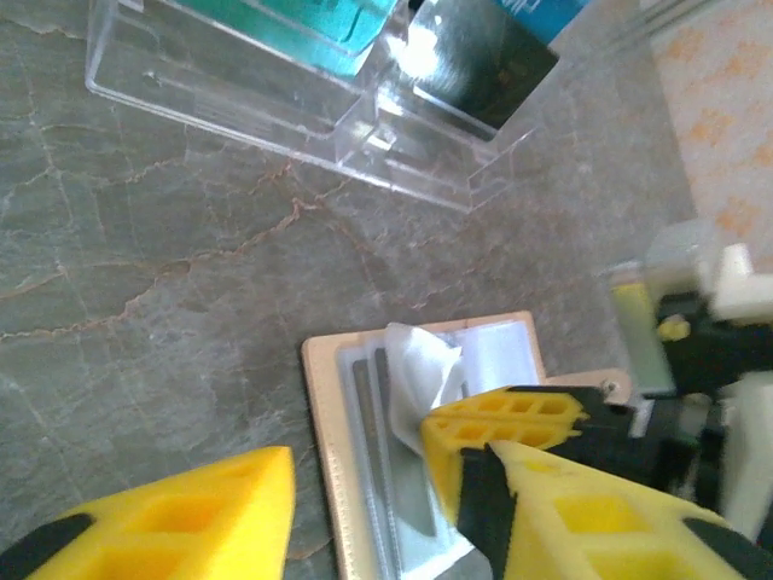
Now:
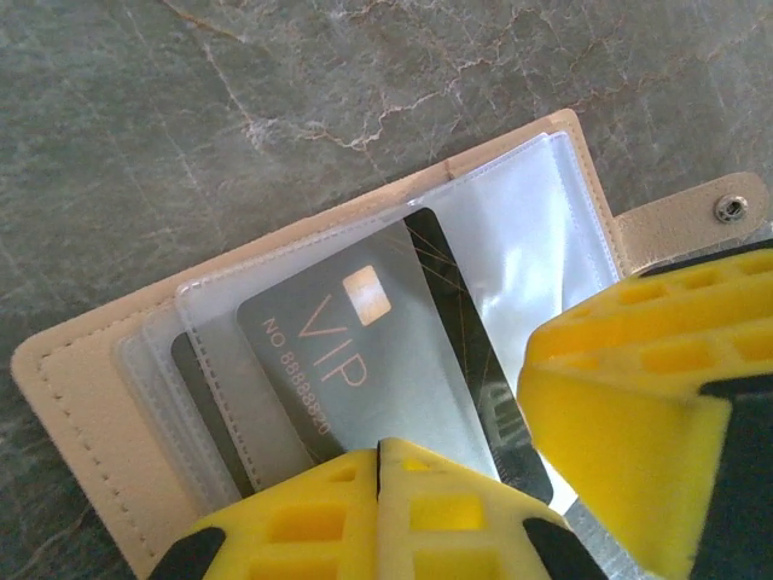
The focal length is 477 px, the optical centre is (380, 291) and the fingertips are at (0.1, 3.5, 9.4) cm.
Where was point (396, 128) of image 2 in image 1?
[434, 301]
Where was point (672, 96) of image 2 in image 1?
[575, 296]
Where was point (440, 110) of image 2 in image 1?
[454, 293]
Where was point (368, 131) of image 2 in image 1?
[422, 301]
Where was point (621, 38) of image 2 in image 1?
[547, 261]
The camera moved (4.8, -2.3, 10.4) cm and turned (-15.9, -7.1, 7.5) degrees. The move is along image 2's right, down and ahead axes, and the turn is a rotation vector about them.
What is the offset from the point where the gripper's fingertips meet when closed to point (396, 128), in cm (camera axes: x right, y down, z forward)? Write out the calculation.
Match in image 1: (434, 301)
Lens distortion: small
Without the rotation = (434, 301) rotated by (15.9, 7.1, -7.5) degrees = (490, 153)
Disparity in x = 490 - 396 = 94 px
Pixels from centre = 490 - 380 = 110 px
Depth = (focal length · move right - pixels from centre · move ahead) / disparity = (477 · 4.8 - 110 · 10.4) / 94 = (2289.6 - 1144) / 94 = 1145.6 / 94 = 12.2 cm
Right of the camera = (x - centre x) · depth / focal length = (396 - 380) · 12.2 / 477 = 0.4 cm
Down from the camera = (y - centre y) · depth / focal length = (128 - 291) · 12.2 / 477 = -4.2 cm
Offset = (right, down, depth) - fingertips = (0.4, -4.2, 12.2) - (0.1, 3.5, 9.4) = (0.3, -7.7, 2.8) cm
Between the fingers? no
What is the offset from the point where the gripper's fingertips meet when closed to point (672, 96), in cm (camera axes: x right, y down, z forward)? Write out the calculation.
Match in image 1: (575, 296)
Lens distortion: small, but there's too little parallax to triangulate reliably
Depth ≈ 20.8 cm
Right of the camera ≈ 12.9 cm
Down from the camera ≈ -8.6 cm
Offset = (right, down, depth) - fingertips = (12.9, -8.6, 20.8) - (0.1, 3.5, 9.4) = (12.8, -12.1, 11.4) cm
Between the fingers? no
